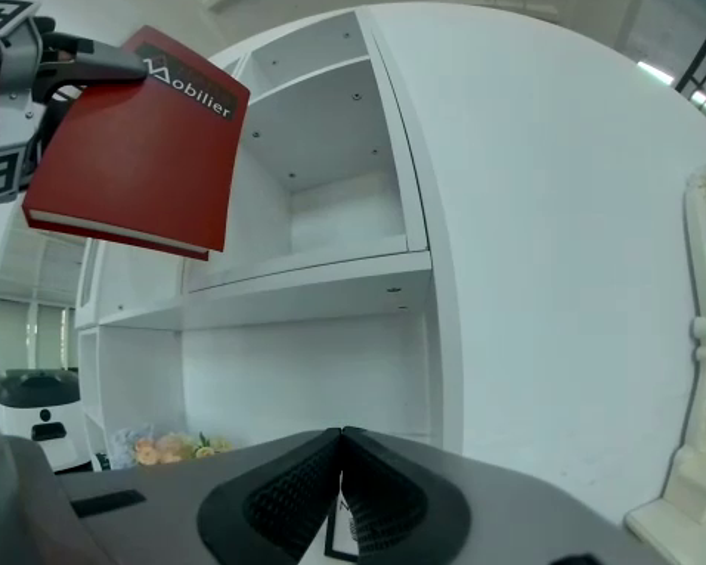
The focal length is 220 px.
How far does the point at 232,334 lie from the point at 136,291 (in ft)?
1.022

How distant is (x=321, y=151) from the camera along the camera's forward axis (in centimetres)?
42.1

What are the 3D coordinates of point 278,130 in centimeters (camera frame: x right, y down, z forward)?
(-12.9, -27.6, 35.8)

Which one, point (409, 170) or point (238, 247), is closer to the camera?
point (409, 170)

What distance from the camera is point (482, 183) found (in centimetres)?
40.6

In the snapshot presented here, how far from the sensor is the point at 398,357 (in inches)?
15.01

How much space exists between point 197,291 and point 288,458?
23.5 centimetres

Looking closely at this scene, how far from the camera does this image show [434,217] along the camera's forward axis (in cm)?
17.0

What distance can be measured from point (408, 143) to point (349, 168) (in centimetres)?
31.2

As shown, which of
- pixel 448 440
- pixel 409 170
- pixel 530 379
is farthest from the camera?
pixel 530 379

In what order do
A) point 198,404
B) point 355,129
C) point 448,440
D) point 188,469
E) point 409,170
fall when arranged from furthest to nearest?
point 198,404
point 355,129
point 409,170
point 448,440
point 188,469

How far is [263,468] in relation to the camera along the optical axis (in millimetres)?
55

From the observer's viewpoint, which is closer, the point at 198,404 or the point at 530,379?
the point at 530,379

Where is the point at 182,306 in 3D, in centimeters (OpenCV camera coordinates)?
(-21.0, 2.4, 23.4)

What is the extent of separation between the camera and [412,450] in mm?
74

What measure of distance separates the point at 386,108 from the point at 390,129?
0.116 feet

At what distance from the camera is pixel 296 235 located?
50.6 centimetres

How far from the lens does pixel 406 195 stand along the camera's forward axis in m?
0.180

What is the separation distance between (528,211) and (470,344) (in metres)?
0.283

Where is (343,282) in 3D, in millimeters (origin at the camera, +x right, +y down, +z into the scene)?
(-8, 0, 188)

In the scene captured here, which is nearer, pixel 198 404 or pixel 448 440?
pixel 448 440

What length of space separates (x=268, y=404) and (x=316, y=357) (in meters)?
0.170

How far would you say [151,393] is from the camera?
432 millimetres
